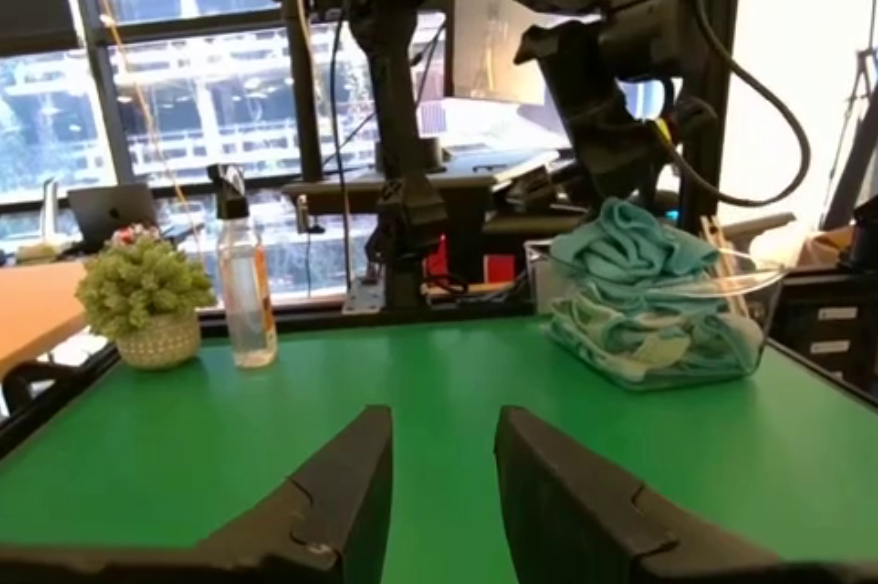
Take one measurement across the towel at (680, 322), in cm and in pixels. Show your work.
Physical size ≈ 20.2 cm
Edge pixels: (551, 254), (756, 362)
Size in pixels = sqrt((756 - 551)^2 + (362 - 254)^2) = 232 px
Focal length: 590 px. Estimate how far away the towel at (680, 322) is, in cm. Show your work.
Distance from the camera = focal length * physical size / size in pixels = 590 * 20.2 / 232 = 51.4 cm
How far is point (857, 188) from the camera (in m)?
1.296
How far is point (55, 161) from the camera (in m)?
3.437
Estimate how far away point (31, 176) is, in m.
3.448
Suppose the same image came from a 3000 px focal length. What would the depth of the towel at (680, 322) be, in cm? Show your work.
Distance from the camera = focal length * physical size / size in pixels = 3000 * 20.2 / 232 = 261.2 cm
